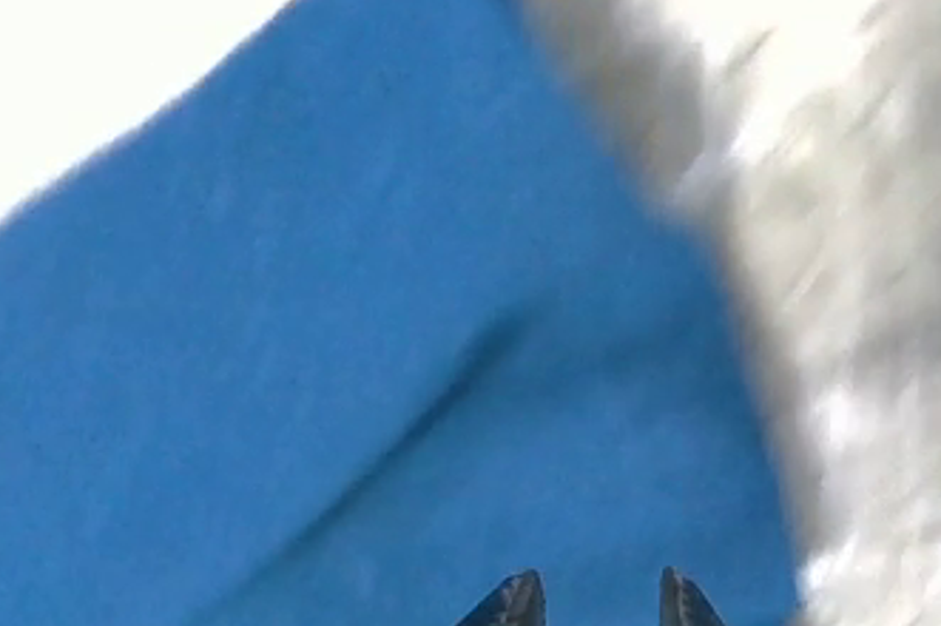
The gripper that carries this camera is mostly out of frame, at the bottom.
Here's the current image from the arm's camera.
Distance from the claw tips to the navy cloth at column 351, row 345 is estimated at eight centimetres.
